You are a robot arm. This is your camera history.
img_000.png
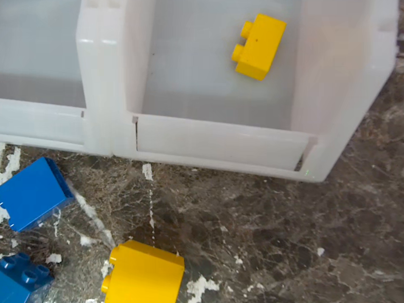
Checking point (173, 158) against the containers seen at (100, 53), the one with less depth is the containers seen at (100, 53).
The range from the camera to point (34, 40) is 198mm.
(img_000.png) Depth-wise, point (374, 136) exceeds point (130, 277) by 55mm.
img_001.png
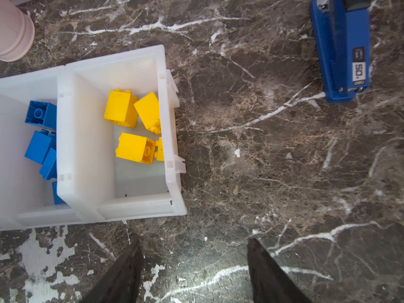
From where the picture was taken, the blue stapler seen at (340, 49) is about 216mm away.
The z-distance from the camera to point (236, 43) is 262mm.
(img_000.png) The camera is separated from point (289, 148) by 160mm.
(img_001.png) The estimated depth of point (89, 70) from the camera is 194mm.
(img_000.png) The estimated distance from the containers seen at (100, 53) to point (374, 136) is 178mm.
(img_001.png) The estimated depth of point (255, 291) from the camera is 89mm.
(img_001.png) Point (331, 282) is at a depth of 216mm.
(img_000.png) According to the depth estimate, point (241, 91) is 204mm from the camera.
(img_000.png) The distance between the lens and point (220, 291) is 185mm.
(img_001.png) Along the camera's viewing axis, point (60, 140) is 181mm out.
